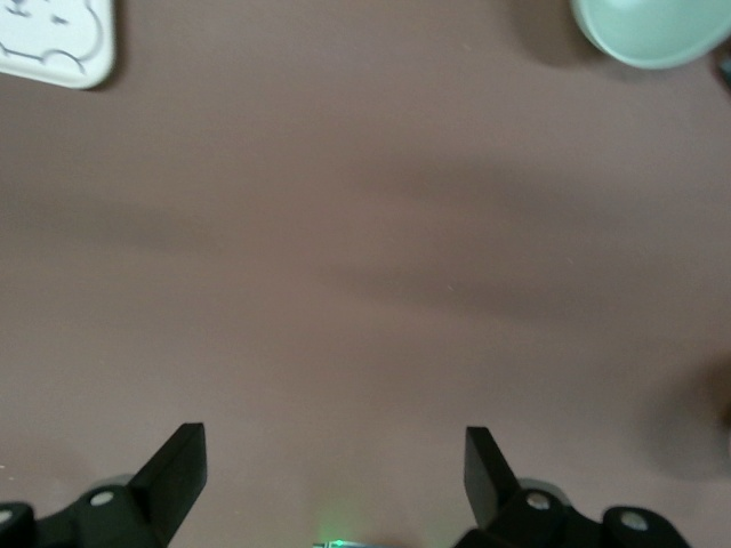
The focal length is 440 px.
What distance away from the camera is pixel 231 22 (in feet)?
1.10

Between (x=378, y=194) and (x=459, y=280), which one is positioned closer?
(x=378, y=194)

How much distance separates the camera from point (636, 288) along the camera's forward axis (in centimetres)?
44.1

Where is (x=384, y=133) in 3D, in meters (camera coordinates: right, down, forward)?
(0.014, -0.121, 0.374)

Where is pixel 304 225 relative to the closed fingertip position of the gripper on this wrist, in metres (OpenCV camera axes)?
(-0.048, -0.106, 0.244)

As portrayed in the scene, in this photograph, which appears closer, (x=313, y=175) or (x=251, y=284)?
(x=313, y=175)

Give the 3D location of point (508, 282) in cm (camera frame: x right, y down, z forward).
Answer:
(13.9, 0.7, 43.6)

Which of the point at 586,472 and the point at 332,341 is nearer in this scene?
the point at 332,341

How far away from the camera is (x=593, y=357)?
0.48 meters

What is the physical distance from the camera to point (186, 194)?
0.39 m

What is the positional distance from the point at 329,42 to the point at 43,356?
432 mm

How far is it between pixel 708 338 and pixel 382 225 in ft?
1.23

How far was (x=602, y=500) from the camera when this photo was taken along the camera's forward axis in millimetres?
577

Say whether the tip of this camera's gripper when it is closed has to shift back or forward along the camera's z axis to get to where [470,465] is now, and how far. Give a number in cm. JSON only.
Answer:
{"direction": "back", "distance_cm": 2.6}

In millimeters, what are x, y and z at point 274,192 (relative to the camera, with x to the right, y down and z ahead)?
(-84, -74, 394)

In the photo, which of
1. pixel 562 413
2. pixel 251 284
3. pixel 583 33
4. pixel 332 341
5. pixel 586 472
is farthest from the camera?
pixel 586 472

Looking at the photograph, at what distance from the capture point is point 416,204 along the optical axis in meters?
0.40

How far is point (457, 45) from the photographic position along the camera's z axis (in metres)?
0.34

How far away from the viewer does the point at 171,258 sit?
16.54 inches

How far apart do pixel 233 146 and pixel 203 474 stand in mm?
291

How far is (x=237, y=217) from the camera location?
0.40 metres

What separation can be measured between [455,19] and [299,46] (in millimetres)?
122

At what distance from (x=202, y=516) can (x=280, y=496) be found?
0.11 metres

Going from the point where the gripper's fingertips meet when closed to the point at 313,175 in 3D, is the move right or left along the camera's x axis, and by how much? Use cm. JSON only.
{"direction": "left", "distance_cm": 3.7}

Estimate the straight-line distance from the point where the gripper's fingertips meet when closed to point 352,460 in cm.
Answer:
41.1

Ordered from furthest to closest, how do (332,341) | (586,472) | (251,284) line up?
(586,472)
(332,341)
(251,284)

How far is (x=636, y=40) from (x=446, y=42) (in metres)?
0.14
